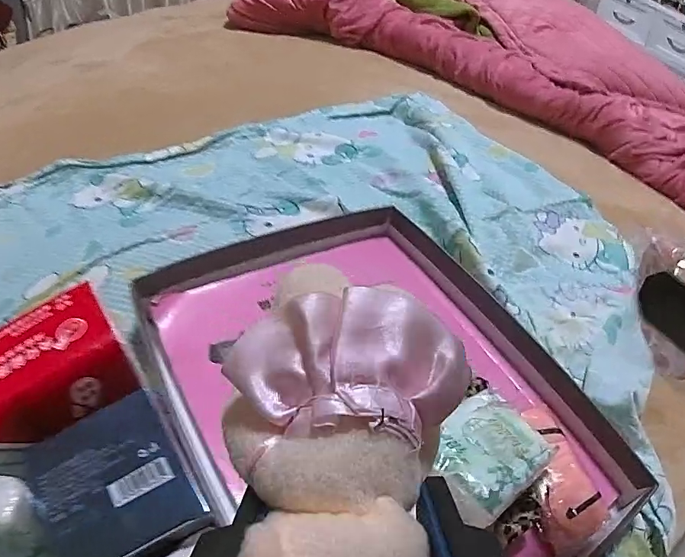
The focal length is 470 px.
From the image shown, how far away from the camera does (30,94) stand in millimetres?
736

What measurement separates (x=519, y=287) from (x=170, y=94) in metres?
0.598

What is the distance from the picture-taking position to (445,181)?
495 millimetres

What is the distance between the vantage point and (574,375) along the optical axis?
314 mm

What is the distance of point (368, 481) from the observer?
9.3 cm

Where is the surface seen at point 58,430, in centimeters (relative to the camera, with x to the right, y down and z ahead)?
(-14.2, 6.9, 19.3)

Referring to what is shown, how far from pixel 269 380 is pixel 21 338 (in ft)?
0.597

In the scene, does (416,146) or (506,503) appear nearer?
(506,503)

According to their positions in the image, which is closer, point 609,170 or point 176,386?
point 176,386

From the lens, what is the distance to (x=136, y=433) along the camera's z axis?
19.0 cm

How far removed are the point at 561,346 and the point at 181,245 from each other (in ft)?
1.072

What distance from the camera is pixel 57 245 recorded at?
0.393m

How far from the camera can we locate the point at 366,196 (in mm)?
475

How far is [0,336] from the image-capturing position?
0.677 feet

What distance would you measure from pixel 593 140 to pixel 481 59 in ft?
0.794

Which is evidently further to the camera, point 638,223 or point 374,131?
point 374,131

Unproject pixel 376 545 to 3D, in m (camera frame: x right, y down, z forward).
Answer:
(0.007, 0.052, 0.081)
